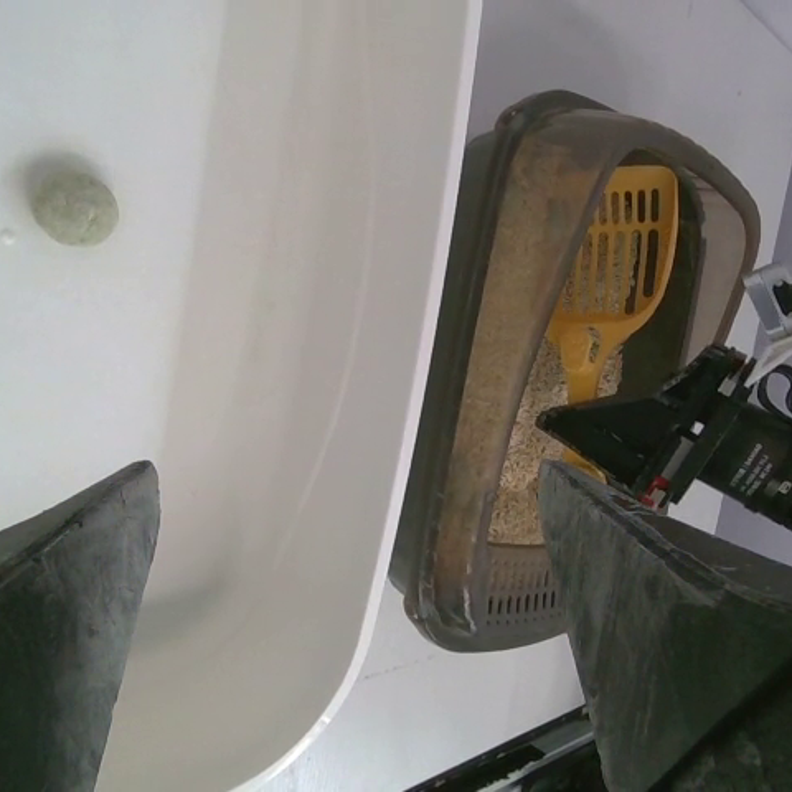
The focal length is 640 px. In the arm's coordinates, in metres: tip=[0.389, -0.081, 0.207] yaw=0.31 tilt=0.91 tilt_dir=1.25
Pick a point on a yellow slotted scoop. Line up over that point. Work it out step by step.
Yellow slotted scoop: pixel (621, 271)
Spot straight below the gripper: (103, 378)
Error right in the picture ≈ 0.314 m
Error up in the picture ≈ 0.049 m
Picture right, in the arm's axes = (cos(yaw), sin(yaw)) = (cos(0.31), sin(0.31)) = (0.952, 0.305)
Picture up, in the arm's axes = (-sin(yaw), cos(yaw)) = (-0.305, 0.952)
Move = error right * picture right + error up * picture up = 0.314 * (0.952, 0.305) + 0.049 * (-0.305, 0.952) = (0.284, 0.142) m
Target = tip + move = (0.389, -0.081) + (0.284, 0.142) = (0.673, 0.061) m
Distance to move = sqrt(0.284^2 + 0.142^2) = 0.318 m
Lined up to begin with (within 0.02 m)? 0.318 >= 0.02, so no
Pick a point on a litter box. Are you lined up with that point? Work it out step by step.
Litter box: pixel (477, 594)
Spot straight below the gripper: (103, 378)
Error right in the picture ≈ 0.183 m
Error up in the picture ≈ -0.139 m
Picture right, in the arm's axes = (cos(yaw), sin(yaw)) = (cos(0.31), sin(0.31)) = (0.952, 0.305)
Picture up, in the arm's axes = (-sin(yaw), cos(yaw)) = (-0.305, 0.952)
Move = error right * picture right + error up * picture up = 0.183 * (0.952, 0.305) + (-0.139) * (-0.305, 0.952) = (0.217, -0.077) m
Target = tip + move = (0.389, -0.081) + (0.217, -0.077) = (0.606, -0.158) m
Distance to move = sqrt(0.217^2 + (-0.077)^2) = 0.230 m
Lined up (within 0.02 m)? 0.230 >= 0.02, so no
